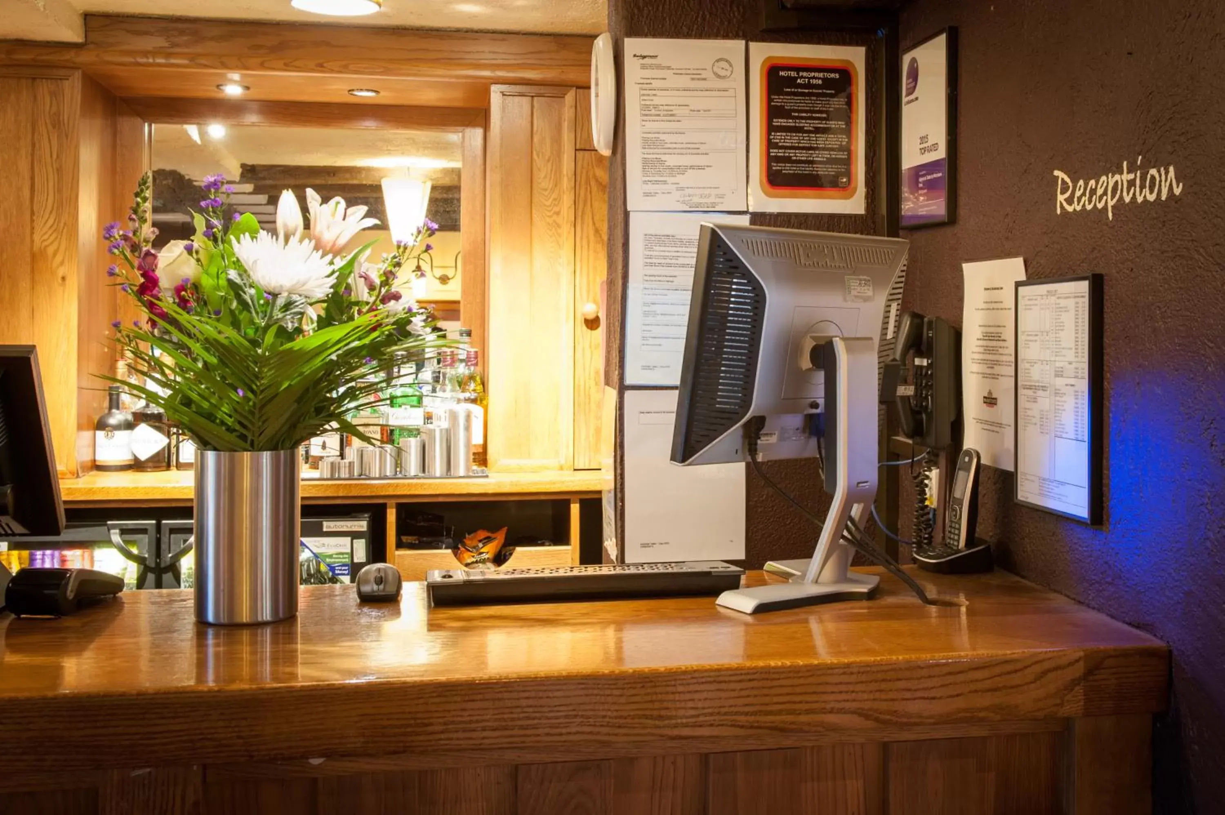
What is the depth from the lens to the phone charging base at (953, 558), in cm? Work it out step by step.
Opposite edges: (915, 564), (992, 551)
Actual span parallel to the image plane ≈ 13.5 cm
Span in pixels = √((992 − 915)² + (564 − 551)²) = 78 px
Focal length ≈ 1120 px
Depth = focal length × actual span ÷ span in pixels = 1120 × 13.5 ÷ 78 = 193.8 cm
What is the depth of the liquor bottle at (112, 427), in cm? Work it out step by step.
Opposite edges: (114, 385), (114, 470)
Actual span parallel to the image plane ≈ 27.3 cm
Span in pixels = 470 − 385 = 85 px
Depth = focal length × actual span ÷ span in pixels = 1120 × 27.3 ÷ 85 = 359.7 cm
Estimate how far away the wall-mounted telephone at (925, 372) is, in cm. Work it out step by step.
Opposite edges: (920, 313), (920, 446)
Actual span parallel to the image plane ≈ 24.6 cm
Span in pixels = 446 − 313 = 133 px
Depth = focal length × actual span ÷ span in pixels = 1120 × 24.6 ÷ 133 = 207.2 cm
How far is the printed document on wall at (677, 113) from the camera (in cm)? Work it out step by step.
Opposite edges: (684, 38), (684, 211)
Actual span parallel to the image plane ≈ 36.3 cm
Span in pixels = 211 − 38 = 173 px
Depth = focal length × actual span ÷ span in pixels = 1120 × 36.3 ÷ 173 = 235.0 cm
